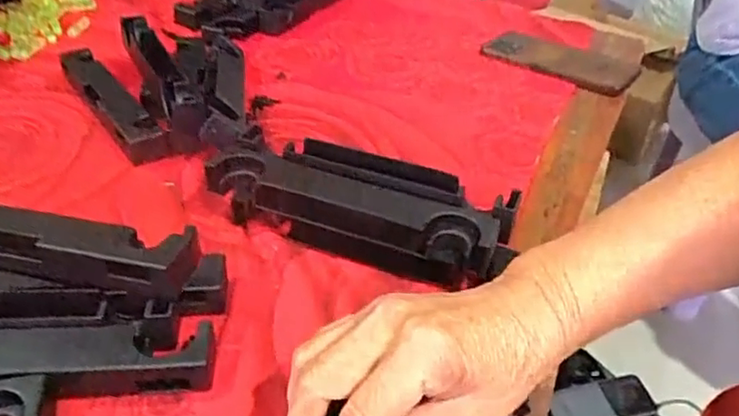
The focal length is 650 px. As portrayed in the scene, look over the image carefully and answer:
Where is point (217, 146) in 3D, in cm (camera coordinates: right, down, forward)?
(-12.0, -4.8, 51.1)

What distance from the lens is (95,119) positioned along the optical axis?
0.561 m

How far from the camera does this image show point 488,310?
0.299 m

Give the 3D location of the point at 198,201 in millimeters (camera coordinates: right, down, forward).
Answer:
(-126, -5, 474)

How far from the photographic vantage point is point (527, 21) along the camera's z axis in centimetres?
80.8

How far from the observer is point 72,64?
0.612 metres

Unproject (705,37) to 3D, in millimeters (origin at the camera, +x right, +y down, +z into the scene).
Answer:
(478, -242, 918)

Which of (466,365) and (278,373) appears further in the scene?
(278,373)

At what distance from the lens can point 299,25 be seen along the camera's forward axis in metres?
0.745

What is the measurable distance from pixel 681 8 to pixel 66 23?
4.221 feet

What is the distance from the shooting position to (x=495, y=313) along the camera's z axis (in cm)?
29.8

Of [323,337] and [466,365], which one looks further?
[323,337]

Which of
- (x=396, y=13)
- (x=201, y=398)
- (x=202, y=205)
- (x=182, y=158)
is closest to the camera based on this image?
(x=201, y=398)

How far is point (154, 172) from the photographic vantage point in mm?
507

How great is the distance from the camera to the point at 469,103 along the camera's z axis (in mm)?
620

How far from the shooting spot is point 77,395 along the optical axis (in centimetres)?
33.5

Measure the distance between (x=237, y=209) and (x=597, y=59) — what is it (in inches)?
17.16

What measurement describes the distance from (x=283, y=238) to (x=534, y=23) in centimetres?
51.2

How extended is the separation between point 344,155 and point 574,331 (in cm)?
20.5

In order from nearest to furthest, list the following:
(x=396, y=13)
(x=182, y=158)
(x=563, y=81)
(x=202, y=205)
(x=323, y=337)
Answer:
(x=323, y=337) < (x=202, y=205) < (x=182, y=158) < (x=563, y=81) < (x=396, y=13)

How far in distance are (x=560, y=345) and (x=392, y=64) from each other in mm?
457

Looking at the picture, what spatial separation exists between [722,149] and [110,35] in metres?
0.626

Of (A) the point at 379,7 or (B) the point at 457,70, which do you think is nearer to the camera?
(B) the point at 457,70
